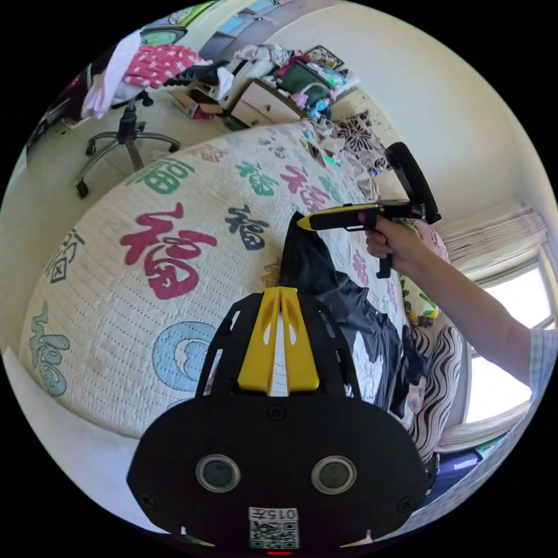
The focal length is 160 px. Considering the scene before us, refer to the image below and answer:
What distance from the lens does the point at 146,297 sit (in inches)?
6.02

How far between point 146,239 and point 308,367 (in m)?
0.234

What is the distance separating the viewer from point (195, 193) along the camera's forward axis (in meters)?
0.230

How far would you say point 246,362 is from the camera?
0.069 metres

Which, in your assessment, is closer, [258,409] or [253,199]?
[258,409]

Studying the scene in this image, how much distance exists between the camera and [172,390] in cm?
14.1

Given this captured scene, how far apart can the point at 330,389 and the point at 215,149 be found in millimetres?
460

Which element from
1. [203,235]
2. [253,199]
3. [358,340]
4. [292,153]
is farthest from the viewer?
[292,153]

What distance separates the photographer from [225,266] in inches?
9.30

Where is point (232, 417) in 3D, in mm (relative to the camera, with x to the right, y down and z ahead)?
(-17, 45, 44)

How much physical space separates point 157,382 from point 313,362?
18.4 cm

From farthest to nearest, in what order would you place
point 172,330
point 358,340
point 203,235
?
1. point 358,340
2. point 203,235
3. point 172,330

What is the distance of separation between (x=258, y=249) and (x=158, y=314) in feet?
0.624

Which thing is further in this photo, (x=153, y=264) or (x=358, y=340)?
(x=358, y=340)

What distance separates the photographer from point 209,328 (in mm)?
196

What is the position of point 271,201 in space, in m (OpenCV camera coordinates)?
(-0.022, -0.189, 0.346)

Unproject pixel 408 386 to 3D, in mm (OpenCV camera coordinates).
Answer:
(645, 517, 583)

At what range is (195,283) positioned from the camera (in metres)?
0.201

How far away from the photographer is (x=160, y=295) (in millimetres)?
166

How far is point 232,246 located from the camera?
254 mm

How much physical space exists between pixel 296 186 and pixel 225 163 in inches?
9.44

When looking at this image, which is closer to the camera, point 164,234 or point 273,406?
point 273,406

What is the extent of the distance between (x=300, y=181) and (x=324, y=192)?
0.144m
